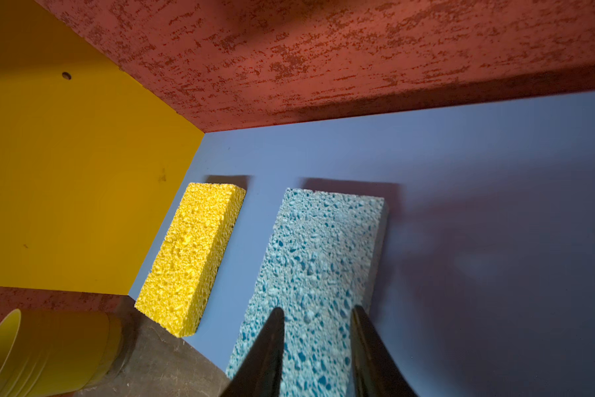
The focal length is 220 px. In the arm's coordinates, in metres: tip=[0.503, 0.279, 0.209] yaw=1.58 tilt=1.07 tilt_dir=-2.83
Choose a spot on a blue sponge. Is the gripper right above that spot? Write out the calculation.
Blue sponge: at (318, 270)
Going straight down, the gripper lands at: (339, 322)
Error right in the picture: about -0.011 m
Error up in the picture: about 0.026 m
Picture right, in the arm's axes = (cos(yaw), sin(yaw)) = (cos(1.58), sin(1.58)) = (-0.009, 1.000)
Picture up, in the arm's axes = (-sin(yaw), cos(yaw)) = (-1.000, -0.009)
Move = error right * picture right + error up * picture up = -0.011 * (-0.009, 1.000) + 0.026 * (-1.000, -0.009) = (-0.026, -0.011) m
New position = tip + move = (0.503, 0.279) + (-0.026, -0.011) = (0.477, 0.268) m
Length of the move = sqrt((-0.026)^2 + (-0.011)^2) = 0.028 m
Lined up (within 0.02 m)? 0.028 >= 0.02, so no
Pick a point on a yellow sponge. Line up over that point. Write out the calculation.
Yellow sponge: at (179, 282)
Going straight down, the gripper lands at: (339, 322)
Error right in the picture: about -0.144 m
Error up in the picture: about 0.031 m
Picture right, in the arm's axes = (cos(yaw), sin(yaw)) = (cos(1.58), sin(1.58)) = (-0.009, 1.000)
Picture up, in the arm's axes = (-sin(yaw), cos(yaw)) = (-1.000, -0.009)
Move = error right * picture right + error up * picture up = -0.144 * (-0.009, 1.000) + 0.031 * (-1.000, -0.009) = (-0.030, -0.144) m
New position = tip + move = (0.503, 0.279) + (-0.030, -0.144) = (0.473, 0.135) m
Length of the move = sqrt((-0.030)^2 + (-0.144)^2) = 0.147 m
Lined up already (within 0.02 m)? 0.147 >= 0.02, so no
